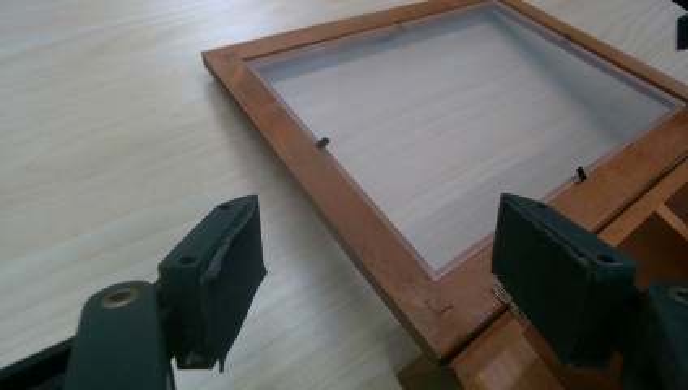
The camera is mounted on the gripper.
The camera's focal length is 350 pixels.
**Estimate the real-world distance between the spot at pixel (x=408, y=85) and the spot at pixel (x=503, y=112).**
Best guess: 71 mm.

**Estimate the real-world distance between the spot at pixel (x=419, y=278) and the spot at pixel (x=289, y=173).**
Best guess: 76 mm.

**Estimate the real-world distance between the spot at pixel (x=409, y=327) and the spot at pixel (x=448, y=31).**
Best guess: 257 mm.

**Camera-to-spot at pixel (x=409, y=327) range?**
107 mm.

**how far past the spot at pixel (x=419, y=278) is the spot at pixel (x=408, y=85), depth-wise**
Close to 132 mm.

**The spot at pixel (x=289, y=173) or the spot at pixel (x=448, y=31), farther from camera?**
The spot at pixel (x=448, y=31) is the farther one.

**please estimate depth for the spot at pixel (x=503, y=112)**
Somewhere near 249 mm.

